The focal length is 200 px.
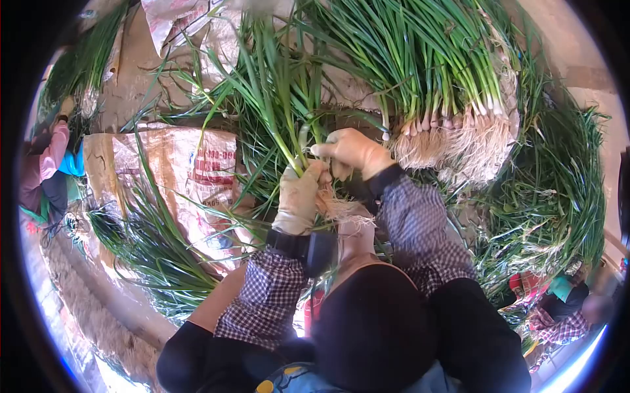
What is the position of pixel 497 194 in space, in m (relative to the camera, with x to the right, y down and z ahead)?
(0.554, -0.009, 0.485)

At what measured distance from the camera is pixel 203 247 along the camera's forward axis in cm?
46.8

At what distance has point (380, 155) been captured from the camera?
0.296 meters

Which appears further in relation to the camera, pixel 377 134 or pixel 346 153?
pixel 377 134

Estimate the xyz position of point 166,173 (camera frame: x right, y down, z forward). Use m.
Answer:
(-0.463, -0.066, 0.440)

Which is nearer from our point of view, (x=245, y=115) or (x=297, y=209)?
(x=297, y=209)

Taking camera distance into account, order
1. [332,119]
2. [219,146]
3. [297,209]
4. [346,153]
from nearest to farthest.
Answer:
1. [297,209]
2. [346,153]
3. [219,146]
4. [332,119]

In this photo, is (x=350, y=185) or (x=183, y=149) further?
(x=183, y=149)

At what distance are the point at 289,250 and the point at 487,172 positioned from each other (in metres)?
0.428

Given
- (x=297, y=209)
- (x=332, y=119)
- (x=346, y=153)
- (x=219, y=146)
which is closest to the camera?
(x=297, y=209)

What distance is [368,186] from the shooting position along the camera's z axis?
0.323 m

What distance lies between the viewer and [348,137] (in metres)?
0.321

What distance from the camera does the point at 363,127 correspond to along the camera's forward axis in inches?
17.40

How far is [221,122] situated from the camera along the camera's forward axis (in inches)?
16.42

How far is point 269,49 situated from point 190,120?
0.961ft

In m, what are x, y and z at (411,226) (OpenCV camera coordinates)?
(0.123, 0.044, 0.278)

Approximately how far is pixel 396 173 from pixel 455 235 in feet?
1.422

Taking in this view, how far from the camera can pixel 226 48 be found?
37.0 cm

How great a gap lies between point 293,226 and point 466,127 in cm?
33.7

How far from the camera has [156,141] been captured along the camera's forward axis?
41.7cm

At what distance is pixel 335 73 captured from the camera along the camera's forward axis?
0.408 meters

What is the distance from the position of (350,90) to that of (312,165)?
23.5 centimetres

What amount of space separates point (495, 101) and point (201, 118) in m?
0.673
